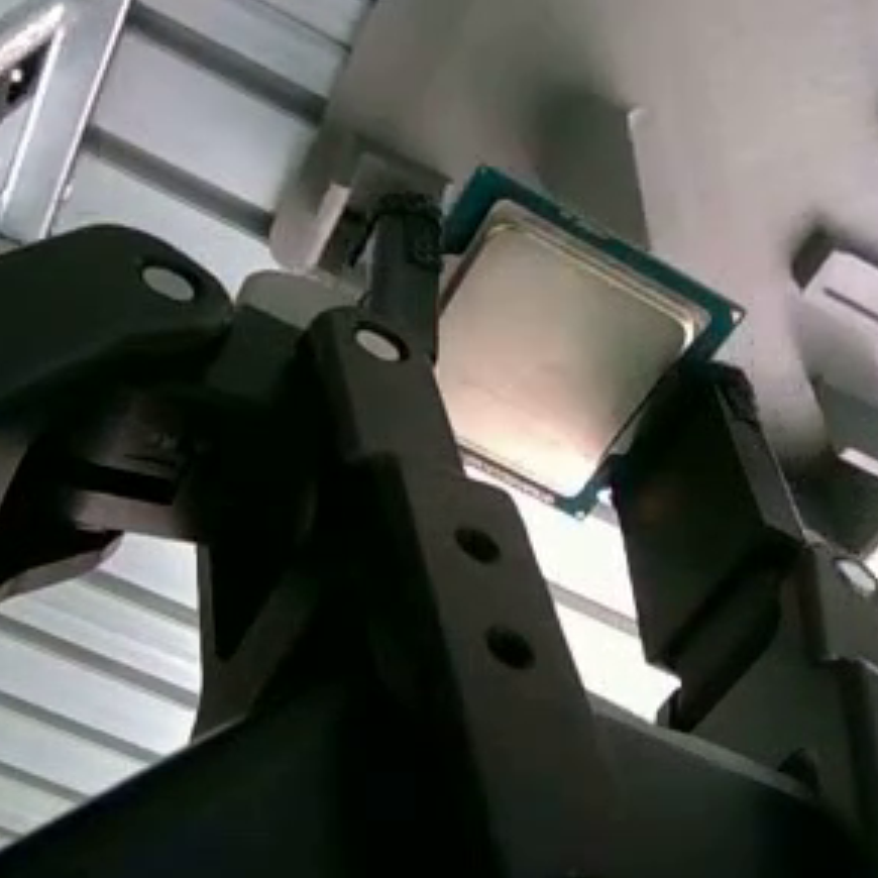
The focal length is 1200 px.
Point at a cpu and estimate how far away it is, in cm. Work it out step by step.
Pixel: (561, 340)
Endpoints: (479, 459), (610, 237)
Apparent size = √((610 − 479)² + (459 − 237)²) = 258 px
Physical size ≈ 3.3 cm
Distance from the camera = focal length × physical size / apparent size = 1200 × 3.3 / 258 = 15.3 cm
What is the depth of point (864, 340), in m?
0.367
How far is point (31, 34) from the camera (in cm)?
24.0
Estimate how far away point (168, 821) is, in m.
0.065
